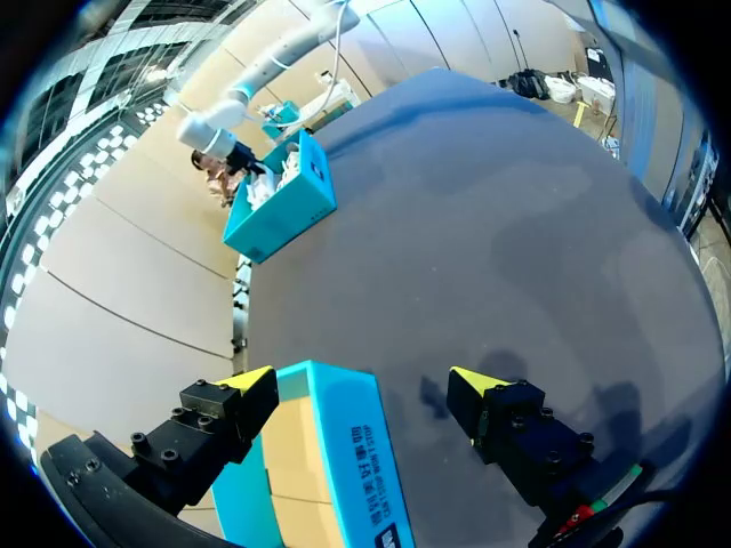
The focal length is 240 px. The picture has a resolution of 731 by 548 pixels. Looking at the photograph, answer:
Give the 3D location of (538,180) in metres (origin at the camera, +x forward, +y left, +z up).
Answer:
(0.328, -0.321, 0.181)

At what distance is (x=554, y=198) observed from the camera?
0.301 m

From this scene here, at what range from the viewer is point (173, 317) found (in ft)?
4.423

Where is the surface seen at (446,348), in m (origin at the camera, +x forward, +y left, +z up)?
(0.316, -0.116, -0.096)

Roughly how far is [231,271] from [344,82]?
207.1 cm

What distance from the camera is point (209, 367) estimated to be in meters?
1.456

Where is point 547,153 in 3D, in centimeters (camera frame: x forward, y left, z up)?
(33.3, -37.6, 25.8)

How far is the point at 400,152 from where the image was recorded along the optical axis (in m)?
0.561

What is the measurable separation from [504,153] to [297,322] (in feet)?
1.864

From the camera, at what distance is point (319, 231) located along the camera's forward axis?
0.586 m

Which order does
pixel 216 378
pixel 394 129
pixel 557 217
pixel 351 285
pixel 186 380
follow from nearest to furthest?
pixel 557 217 → pixel 351 285 → pixel 394 129 → pixel 186 380 → pixel 216 378

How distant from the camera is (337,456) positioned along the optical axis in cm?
19.9

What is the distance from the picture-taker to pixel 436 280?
36.8 cm

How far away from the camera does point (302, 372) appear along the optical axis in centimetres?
26.4

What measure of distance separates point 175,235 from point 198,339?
96.3 centimetres

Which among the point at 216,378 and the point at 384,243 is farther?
the point at 216,378

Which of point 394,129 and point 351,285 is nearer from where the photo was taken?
point 351,285

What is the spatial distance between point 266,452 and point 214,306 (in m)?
1.795

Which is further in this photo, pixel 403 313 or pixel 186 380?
pixel 186 380

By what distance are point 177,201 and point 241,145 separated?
1833mm

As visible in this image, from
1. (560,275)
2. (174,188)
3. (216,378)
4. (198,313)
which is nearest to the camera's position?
(560,275)

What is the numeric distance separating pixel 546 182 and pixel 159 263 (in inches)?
88.08

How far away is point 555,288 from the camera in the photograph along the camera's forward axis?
259mm
